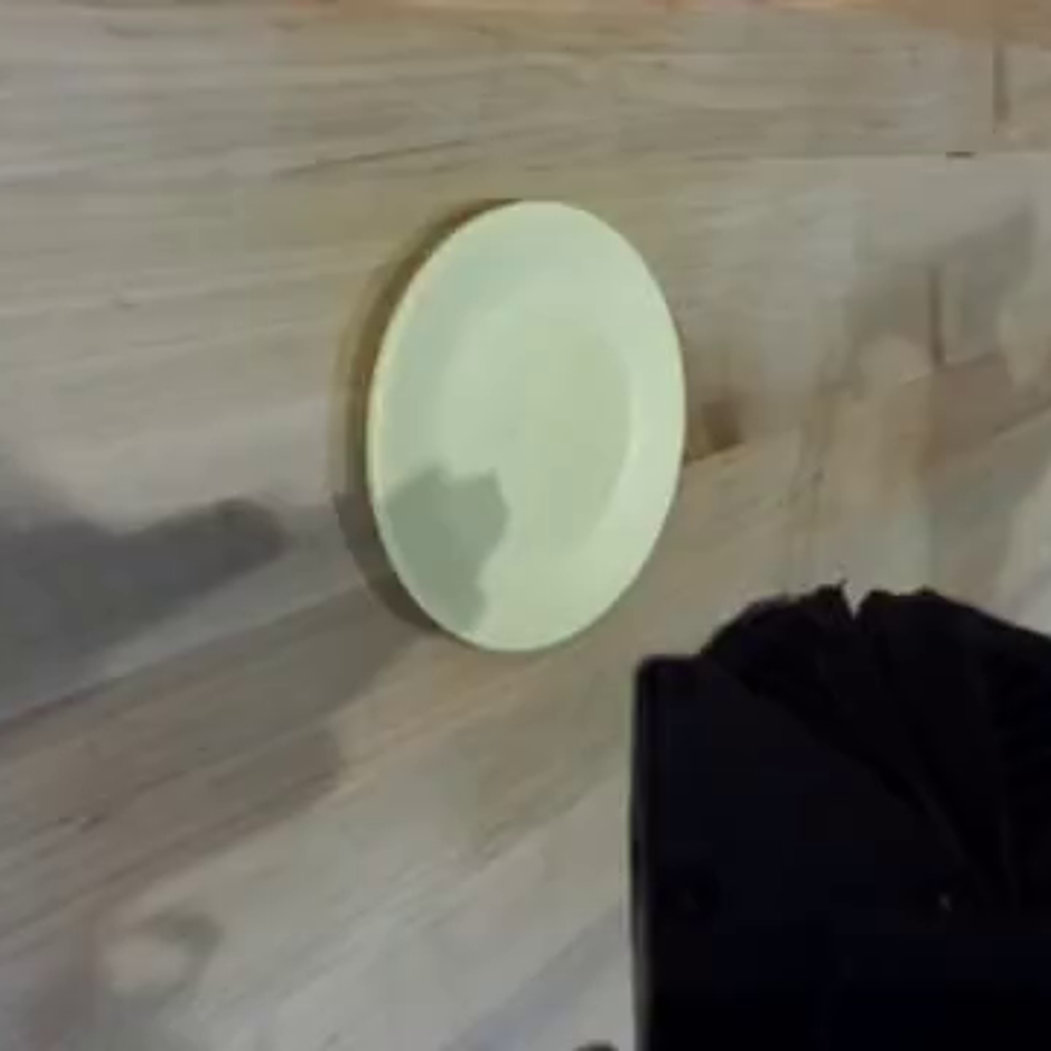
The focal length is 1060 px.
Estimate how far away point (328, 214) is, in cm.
22.6
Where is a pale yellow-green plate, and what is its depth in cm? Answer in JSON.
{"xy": [524, 413], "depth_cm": 27.4}
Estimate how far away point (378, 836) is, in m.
0.262
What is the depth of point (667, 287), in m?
0.317
